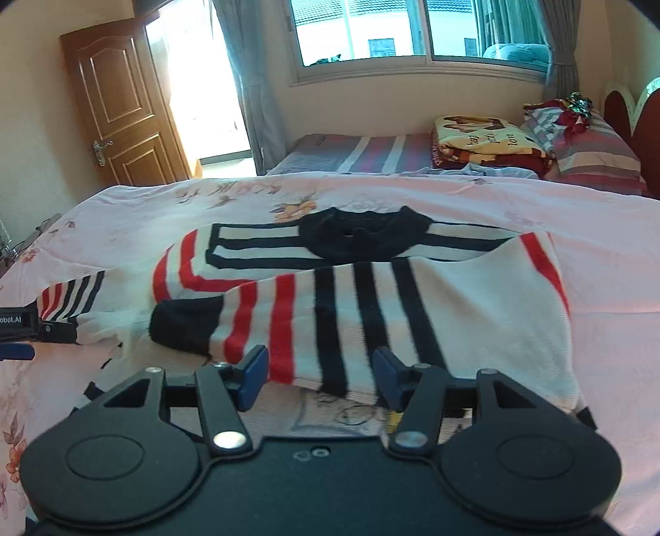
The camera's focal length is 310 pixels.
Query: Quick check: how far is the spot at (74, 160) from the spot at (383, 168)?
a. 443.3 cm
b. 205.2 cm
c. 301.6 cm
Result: b
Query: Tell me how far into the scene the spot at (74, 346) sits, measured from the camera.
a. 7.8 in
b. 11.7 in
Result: b
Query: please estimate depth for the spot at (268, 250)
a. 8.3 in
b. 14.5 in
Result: b
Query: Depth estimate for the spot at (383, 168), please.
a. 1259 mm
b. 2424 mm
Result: a
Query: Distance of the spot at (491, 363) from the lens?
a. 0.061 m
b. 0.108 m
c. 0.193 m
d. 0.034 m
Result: c
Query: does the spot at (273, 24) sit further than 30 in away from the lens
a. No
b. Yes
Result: b
